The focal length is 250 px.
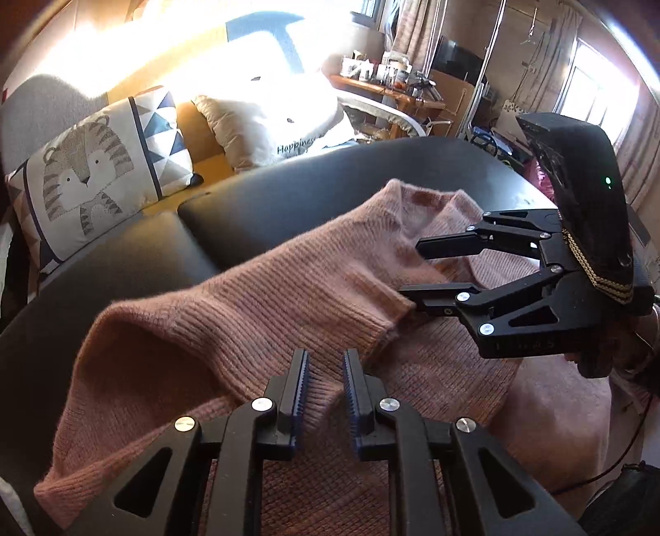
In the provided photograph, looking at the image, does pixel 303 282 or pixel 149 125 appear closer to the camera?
pixel 303 282

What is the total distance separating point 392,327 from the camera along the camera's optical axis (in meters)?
0.141

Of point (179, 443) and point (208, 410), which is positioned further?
point (208, 410)

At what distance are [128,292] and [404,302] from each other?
21.8 centimetres

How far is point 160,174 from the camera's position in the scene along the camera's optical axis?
489 millimetres

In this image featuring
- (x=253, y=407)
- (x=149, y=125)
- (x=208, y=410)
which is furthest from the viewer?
(x=149, y=125)

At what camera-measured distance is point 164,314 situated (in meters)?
0.112

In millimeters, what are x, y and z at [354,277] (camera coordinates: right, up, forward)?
(18, 5, 156)

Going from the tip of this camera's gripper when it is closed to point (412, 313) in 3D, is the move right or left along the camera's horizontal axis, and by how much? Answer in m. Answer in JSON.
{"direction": "right", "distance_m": 0.057}

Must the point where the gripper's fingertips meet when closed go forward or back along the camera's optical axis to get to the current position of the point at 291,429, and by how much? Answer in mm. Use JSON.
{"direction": "back", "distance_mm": 60}

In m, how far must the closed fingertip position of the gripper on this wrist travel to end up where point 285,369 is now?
0.027

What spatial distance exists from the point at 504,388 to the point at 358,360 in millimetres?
121

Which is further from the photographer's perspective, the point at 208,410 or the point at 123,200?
the point at 123,200

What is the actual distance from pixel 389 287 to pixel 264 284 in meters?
0.077

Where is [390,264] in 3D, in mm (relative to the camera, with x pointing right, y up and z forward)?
(46, 15, 177)

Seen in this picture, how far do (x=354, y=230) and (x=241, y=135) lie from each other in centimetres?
58.8

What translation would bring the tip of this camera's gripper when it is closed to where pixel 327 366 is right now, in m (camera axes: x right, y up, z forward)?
(0.001, -0.007, -0.004)

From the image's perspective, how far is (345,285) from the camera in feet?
0.500

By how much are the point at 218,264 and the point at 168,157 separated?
1.686 ft

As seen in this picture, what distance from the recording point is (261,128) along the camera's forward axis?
1.961ft

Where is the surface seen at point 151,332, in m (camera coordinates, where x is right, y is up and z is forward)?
(-0.091, -0.025, 0.108)

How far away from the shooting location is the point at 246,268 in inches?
5.81

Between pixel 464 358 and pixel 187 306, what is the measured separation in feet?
0.561

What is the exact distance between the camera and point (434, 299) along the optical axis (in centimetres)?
14.9

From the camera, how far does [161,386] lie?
115 mm

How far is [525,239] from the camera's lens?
130 mm

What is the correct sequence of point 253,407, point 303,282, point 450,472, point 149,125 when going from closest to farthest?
1. point 450,472
2. point 253,407
3. point 303,282
4. point 149,125
